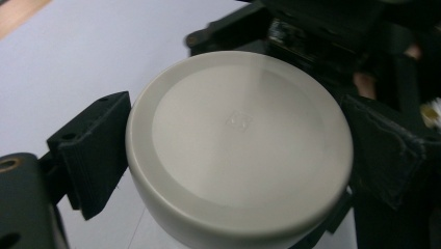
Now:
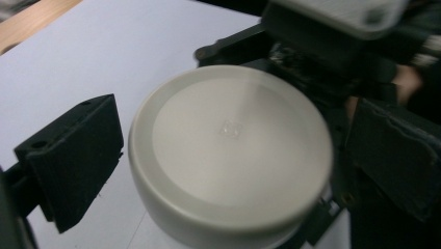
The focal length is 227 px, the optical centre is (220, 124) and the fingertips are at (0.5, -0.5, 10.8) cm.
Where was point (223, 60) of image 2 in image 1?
[215, 46]
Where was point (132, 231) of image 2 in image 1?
[133, 229]
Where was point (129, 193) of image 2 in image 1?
[126, 190]
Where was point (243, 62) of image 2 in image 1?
[237, 46]
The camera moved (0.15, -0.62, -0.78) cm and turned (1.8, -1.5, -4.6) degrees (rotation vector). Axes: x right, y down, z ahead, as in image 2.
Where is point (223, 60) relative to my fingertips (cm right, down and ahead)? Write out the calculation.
Same point in image 1: (215, 46)
Lens distortion: small
Corrected for the turn = (215, 46) rotated by (-1.8, 1.5, 4.6) degrees = (227, 54)
Parallax in y = 54 - 60 = -6 px, too small to triangulate
Depth ~ 15.2 cm
Right of the camera = (x - centre x) * depth / focal length = (223 - 220) * 15.2 / 227 = 0.2 cm
Down from the camera = (y - centre y) * depth / focal length = (60 - 124) * 15.2 / 227 = -4.3 cm
From the fingertips = (right, down, depth) - fingertips = (0.2, -4.3, 15.2) - (0.5, -0.5, 10.8) = (-0.3, -3.8, 4.4) cm
Between the fingers? no
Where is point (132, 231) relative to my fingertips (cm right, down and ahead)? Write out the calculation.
Same point in image 1: (133, 229)
Lens distortion: small
Corrected for the turn = (133, 229) rotated by (-1.8, 1.5, 4.6) degrees = (130, 229)
Parallax in x = 130 - 132 = -2 px, too small to triangulate
Depth ~ 21.2 cm
Right of the camera ~ -8.3 cm
Down from the camera ~ 10.2 cm
From the fingertips = (right, down, depth) - fingertips = (-8.3, 10.2, 21.2) - (0.5, -0.5, 10.8) = (-8.8, 10.7, 10.4) cm
Between the fingers? no
